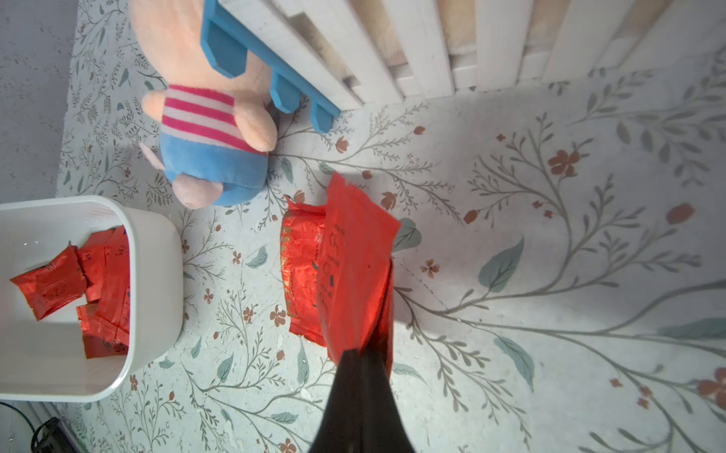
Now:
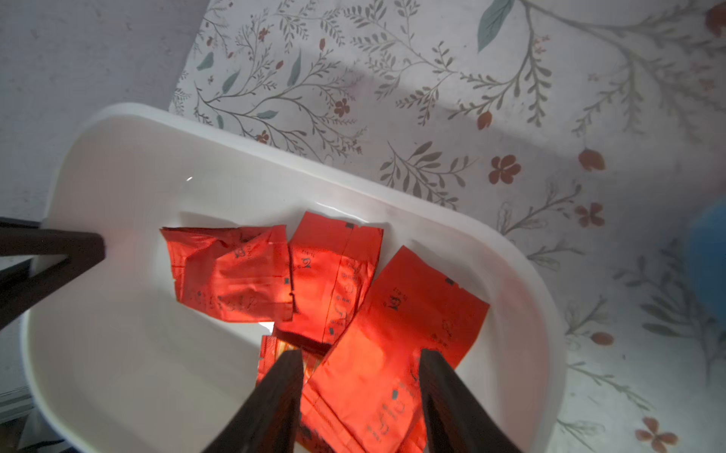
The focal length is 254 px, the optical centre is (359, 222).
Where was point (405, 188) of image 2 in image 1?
[155, 200]
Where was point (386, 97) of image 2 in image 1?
[141, 158]
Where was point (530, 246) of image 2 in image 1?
hidden
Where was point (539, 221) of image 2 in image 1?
hidden
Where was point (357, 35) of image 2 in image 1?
[126, 131]
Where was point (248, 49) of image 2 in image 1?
[85, 160]
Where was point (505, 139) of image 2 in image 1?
hidden
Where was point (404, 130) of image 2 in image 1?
[150, 171]
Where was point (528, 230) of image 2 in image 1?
hidden
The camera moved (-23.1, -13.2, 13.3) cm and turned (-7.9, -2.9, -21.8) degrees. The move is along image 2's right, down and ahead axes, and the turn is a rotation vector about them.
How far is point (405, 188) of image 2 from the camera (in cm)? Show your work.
Match in image 1: (155, 200)
Lens distortion: small
With the camera's turn undone = (155, 200) rotated by (7.9, 2.9, 21.8) degrees = (196, 93)
Disparity in x = 196 − 405 = -209 px
Pixels from centre = 196 − 359 = -163 px
Depth = (focal length × move right − pixels from centre × move ahead) ÷ disparity = (254 × (-23.1) − (-163) × 13.3) ÷ (-209) = (-5867.4 − (-2167.9)) ÷ (-209) = -3699.5 ÷ (-209) = 17.7 cm
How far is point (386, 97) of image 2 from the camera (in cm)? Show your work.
Match in image 1: (141, 158)
Lens distortion: small, but non-square pixels can throw off triangulation
Depth ≈ 19.0 cm
